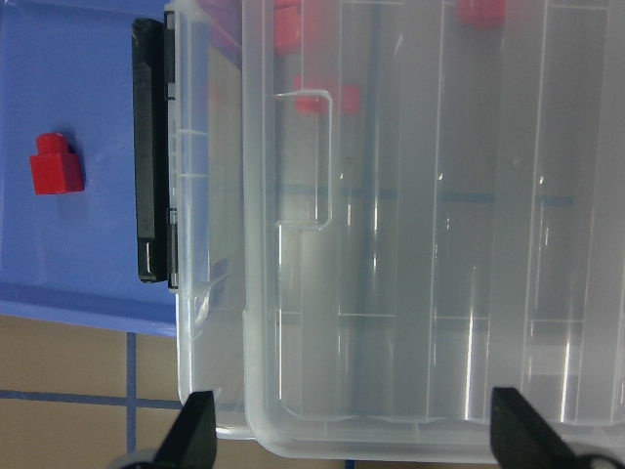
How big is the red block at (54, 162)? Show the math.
Actual size ≈ 5.9 cm
Edges: (50, 133), (59, 192)
Size in pixels = √((59 - 50)² + (192 - 133)²) = 60 px
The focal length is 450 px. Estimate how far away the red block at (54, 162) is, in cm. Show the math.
Depth = focal length × actual size / size in pixels = 450 × 5.9 / 60 = 44.2 cm
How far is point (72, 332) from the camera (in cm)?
47.5
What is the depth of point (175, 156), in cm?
28.8
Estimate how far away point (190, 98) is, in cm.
28.2
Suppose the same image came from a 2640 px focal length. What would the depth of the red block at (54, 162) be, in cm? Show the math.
Depth = focal length × actual size / size in pixels = 2640 × 5.9 / 60 = 259.6 cm
